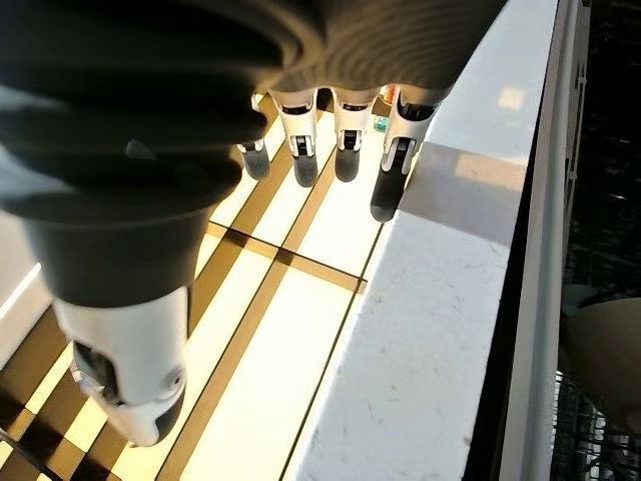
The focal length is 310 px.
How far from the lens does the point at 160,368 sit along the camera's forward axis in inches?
3.16

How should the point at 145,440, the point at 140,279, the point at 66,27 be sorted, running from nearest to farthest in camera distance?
the point at 66,27 → the point at 140,279 → the point at 145,440

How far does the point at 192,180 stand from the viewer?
0.191ft

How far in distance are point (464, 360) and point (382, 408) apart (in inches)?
1.29

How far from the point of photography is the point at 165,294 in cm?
7.0

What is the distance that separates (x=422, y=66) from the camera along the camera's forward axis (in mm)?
73

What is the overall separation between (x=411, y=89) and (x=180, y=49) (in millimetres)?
68

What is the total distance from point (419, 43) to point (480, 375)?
0.10 metres

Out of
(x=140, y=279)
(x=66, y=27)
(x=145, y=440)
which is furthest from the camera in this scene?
(x=145, y=440)

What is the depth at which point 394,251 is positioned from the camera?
123 mm

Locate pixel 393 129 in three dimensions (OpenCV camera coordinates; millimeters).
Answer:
(32, -46, 115)

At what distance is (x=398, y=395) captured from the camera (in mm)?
104

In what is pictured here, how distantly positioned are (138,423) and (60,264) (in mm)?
51

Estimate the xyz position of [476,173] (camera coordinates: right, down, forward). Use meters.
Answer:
(0.073, -0.035, 0.136)

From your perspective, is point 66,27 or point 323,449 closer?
point 66,27

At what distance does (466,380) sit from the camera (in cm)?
10.5

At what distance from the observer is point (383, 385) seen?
10.5 cm

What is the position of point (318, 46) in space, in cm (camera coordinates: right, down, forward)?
(0.3, -4.0, 6.1)

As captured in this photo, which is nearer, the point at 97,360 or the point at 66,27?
the point at 66,27

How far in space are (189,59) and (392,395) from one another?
104mm

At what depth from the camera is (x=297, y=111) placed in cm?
12.7

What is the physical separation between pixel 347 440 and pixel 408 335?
1.56 inches
